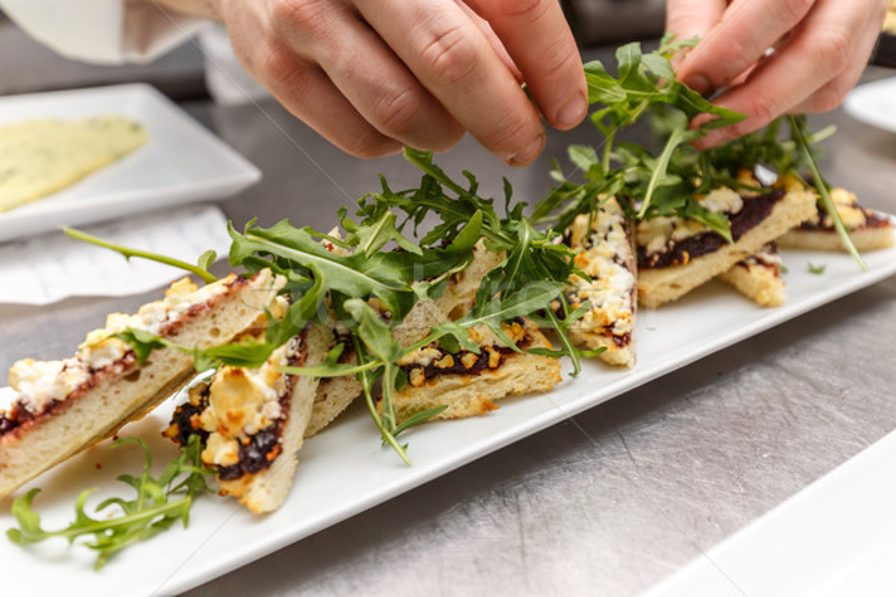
Question: Tell me if the toasted bread slice near (256,421) would slide into a 2.6 centimetres opening without touching the sides.
A. Yes B. No
Answer: B.

Question: Tell me if the green herb garnish near (135,511) would slide into a 7 centimetres opening without touching the sides.
A. No B. Yes
Answer: B.

